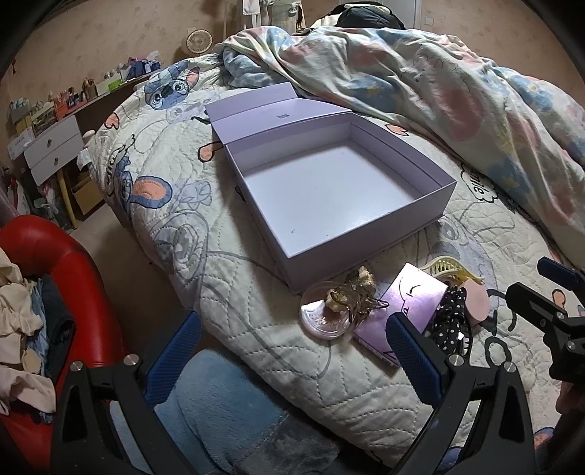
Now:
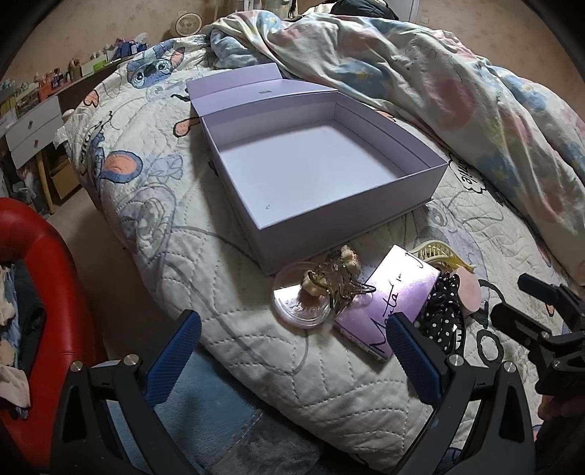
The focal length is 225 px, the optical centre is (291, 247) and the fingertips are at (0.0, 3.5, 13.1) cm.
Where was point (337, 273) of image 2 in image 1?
[355, 292]
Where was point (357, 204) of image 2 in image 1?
[373, 230]
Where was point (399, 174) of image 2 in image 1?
[413, 193]
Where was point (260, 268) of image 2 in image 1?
[288, 287]
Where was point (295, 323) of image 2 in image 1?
[320, 335]
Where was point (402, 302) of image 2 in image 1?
[412, 315]
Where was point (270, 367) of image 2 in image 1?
[297, 373]
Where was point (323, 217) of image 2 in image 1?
[344, 243]
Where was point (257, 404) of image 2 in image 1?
[284, 406]
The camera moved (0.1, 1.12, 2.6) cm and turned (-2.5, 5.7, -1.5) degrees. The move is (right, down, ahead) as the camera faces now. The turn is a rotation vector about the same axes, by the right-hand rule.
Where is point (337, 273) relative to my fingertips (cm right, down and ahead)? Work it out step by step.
Same point in image 1: (355, 292)
Lens distortion: small
Without the rotation = (355, 292) rotated by (2.5, -5.7, 1.5) degrees = (330, 282)
Parallax in y = 282 − 273 = 9 px, too small to triangulate
Depth by eye ≈ 16.3 cm
Right of the camera = (x − centre x) × depth ÷ focal length = (337 − 291) × 16.3 ÷ 225 = 3.3 cm
Down from the camera = (y − centre y) × depth ÷ focal length = (273 − 247) × 16.3 ÷ 225 = 1.9 cm
Offset = (right, down, depth) − fingertips = (3.3, 1.9, 16.3) − (0.0, 3.5, 13.1) = (3.3, -1.6, 3.2) cm
Between the fingers? no
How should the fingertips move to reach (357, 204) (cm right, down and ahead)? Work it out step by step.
Same point in image 1: (373, 230)
Lens distortion: small
Without the rotation = (373, 230) rotated by (2.5, -5.7, 1.5) degrees = (349, 223)
Parallax in y = 223 − 204 = 19 px
Pixels from centre = 223 − 247 = -24 px
Depth = (focal length × move down − pixels from centre × move ahead) ÷ parallax = (225 × 1.12 − (-24) × 2.6) ÷ 19 = (252 − (-62.4)) ÷ 19 = 314.4 ÷ 19 = 16.5 cm
Right of the camera ≈ 5.1 cm
Down from the camera ≈ -3.3 cm
Offset = (right, down, depth) − fingertips = (5.1, -3.3, 16.5) − (0.0, 3.5, 13.1) = (5.1, -6.8, 3.4) cm
Between the fingers? no
